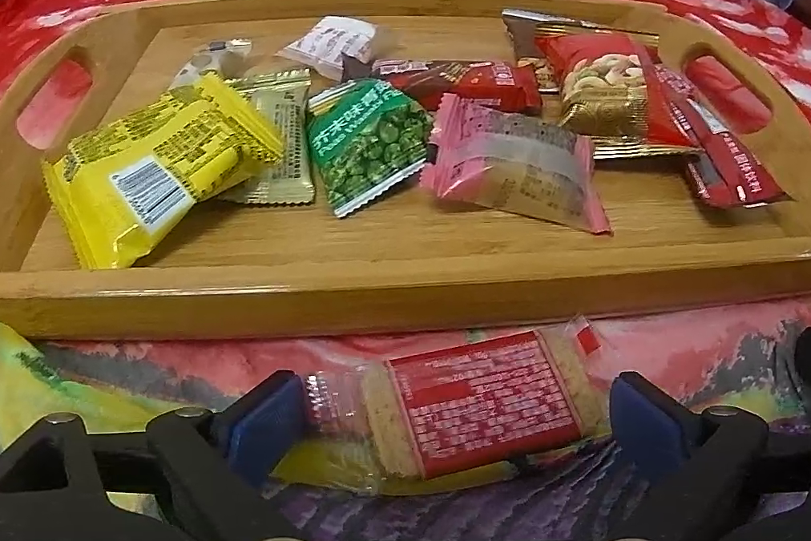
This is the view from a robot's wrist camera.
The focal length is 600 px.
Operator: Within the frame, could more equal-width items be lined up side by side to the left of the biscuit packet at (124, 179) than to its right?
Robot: no
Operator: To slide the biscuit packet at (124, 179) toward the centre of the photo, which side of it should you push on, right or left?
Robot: left
